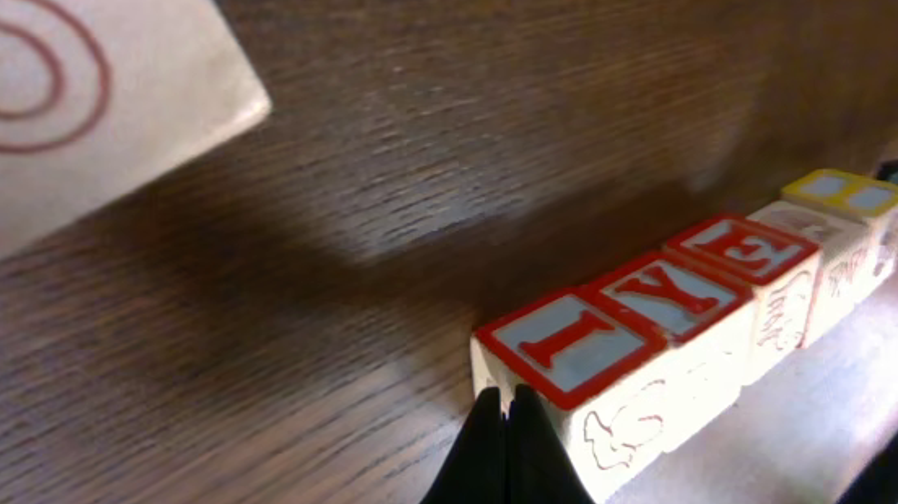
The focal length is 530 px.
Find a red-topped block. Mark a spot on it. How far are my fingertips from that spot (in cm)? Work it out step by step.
Where the fingertips would meet: pixel (506, 413), depth ≈ 9.5 cm
Red-topped block: pixel (773, 259), depth ≈ 13.0 cm
Forward = object depth - fingertip depth = 13.0 - 9.5 = 3.5 cm
Right of the fingertips ≈ 6.5 cm
Down from the fingertips ≈ -2.6 cm
Distance = √(forward² + right² + down²) = √(3.5² + 6.5² + (-2.6)²) = 7.8 cm
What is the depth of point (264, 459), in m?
0.091
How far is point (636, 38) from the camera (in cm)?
11.1
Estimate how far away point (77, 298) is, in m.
0.067
